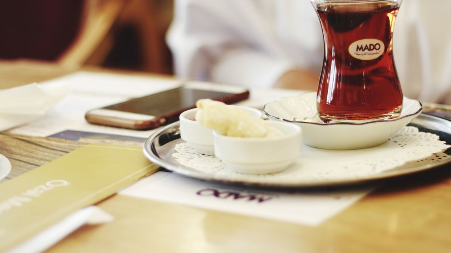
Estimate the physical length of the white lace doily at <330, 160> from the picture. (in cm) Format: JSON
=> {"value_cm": 17.0}
